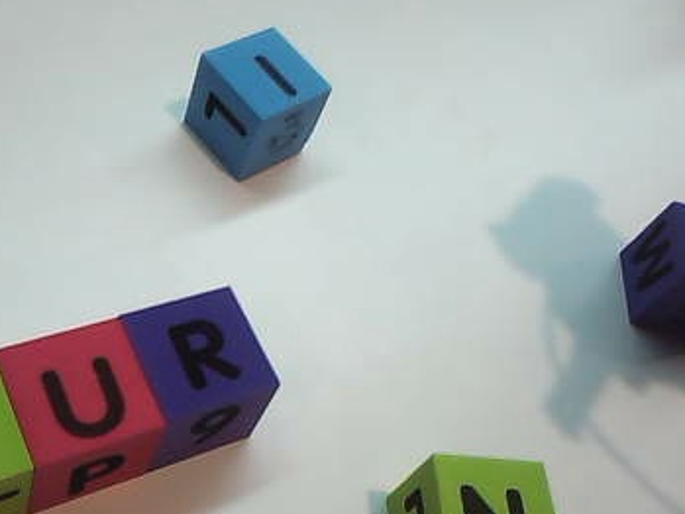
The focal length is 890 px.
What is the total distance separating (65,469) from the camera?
1.049ft

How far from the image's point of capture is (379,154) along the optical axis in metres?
0.528

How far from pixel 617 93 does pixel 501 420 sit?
0.960 feet

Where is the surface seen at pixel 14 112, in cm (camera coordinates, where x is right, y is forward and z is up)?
(-17.2, 45.7, 7.6)

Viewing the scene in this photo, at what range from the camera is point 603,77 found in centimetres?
64.4

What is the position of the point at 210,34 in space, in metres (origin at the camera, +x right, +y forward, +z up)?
(-0.080, 0.541, 0.136)

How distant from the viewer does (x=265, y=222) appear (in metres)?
0.470

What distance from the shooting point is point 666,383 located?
496mm

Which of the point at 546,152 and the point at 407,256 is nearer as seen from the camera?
the point at 407,256

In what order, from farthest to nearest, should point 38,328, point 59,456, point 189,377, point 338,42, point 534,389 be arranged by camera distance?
1. point 338,42
2. point 534,389
3. point 38,328
4. point 189,377
5. point 59,456

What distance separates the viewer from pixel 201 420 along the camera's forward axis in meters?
0.347

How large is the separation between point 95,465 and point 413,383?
171mm

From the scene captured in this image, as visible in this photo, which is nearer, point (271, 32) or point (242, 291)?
point (242, 291)

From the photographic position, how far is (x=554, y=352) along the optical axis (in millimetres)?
484

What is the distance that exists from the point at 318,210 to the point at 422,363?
10.2cm

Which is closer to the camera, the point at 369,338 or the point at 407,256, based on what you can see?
the point at 369,338

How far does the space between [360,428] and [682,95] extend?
1.269ft

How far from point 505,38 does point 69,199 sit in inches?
13.38

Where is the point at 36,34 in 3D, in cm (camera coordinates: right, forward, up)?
(-17.3, 49.4, 12.6)

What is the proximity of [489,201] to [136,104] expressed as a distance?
0.696 feet

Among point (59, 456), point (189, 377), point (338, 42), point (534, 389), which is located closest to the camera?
point (59, 456)

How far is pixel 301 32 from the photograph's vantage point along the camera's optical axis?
0.570 metres

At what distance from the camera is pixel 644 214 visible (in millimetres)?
572
